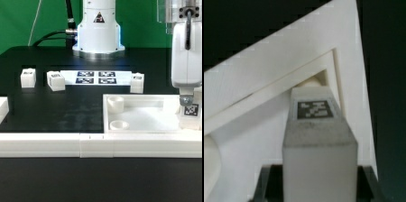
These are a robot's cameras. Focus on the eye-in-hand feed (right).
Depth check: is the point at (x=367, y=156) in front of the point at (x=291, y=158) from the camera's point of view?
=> Nope
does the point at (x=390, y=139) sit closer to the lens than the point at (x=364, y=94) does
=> Nope
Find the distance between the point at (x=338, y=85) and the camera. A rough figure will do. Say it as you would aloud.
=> Twelve centimetres
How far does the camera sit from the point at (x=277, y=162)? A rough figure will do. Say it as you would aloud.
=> Fifteen centimetres
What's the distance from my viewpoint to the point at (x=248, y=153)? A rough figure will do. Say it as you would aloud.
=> Fifteen centimetres
